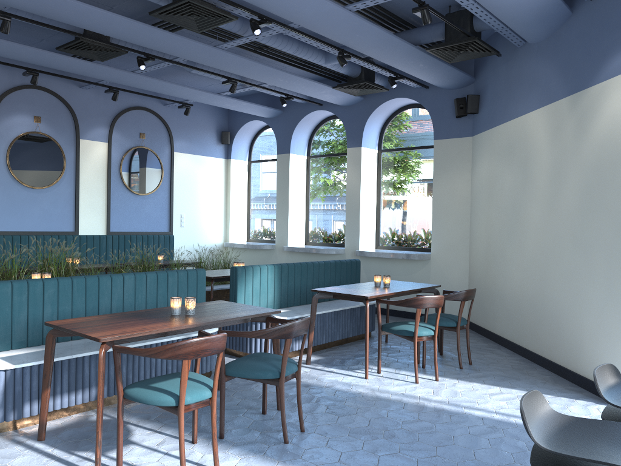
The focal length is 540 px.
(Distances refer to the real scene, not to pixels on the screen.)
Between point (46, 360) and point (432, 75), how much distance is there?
566cm

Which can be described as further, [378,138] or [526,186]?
[378,138]

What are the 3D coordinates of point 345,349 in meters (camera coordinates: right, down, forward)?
(0.39, 1.31, 6.06)

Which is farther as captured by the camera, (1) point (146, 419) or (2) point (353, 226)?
(2) point (353, 226)

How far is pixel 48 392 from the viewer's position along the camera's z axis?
340cm

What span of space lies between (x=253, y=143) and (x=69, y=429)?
8.17 metres

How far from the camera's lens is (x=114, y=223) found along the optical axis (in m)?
9.08

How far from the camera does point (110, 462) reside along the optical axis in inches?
123

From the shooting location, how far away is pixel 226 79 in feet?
26.6

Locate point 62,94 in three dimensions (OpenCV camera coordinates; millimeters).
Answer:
(-3846, -2142, 8349)

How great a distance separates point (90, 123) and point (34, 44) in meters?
1.41

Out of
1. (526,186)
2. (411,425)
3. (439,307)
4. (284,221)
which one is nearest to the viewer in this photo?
(411,425)

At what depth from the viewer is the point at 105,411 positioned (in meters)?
3.95

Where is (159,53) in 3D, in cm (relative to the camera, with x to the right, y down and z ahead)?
(-201, -239, 717)

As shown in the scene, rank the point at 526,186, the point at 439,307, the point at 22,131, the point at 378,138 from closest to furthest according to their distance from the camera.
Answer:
1. the point at 439,307
2. the point at 526,186
3. the point at 22,131
4. the point at 378,138

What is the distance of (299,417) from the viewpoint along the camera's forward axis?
3644 millimetres

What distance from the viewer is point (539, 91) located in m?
5.69

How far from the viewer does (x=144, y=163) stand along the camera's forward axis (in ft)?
31.0

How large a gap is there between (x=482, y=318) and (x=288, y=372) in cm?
429

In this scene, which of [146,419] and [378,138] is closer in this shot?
[146,419]

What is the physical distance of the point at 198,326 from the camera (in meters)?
3.45

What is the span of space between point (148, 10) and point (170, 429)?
4.92 meters

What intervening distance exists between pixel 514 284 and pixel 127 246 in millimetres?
6250
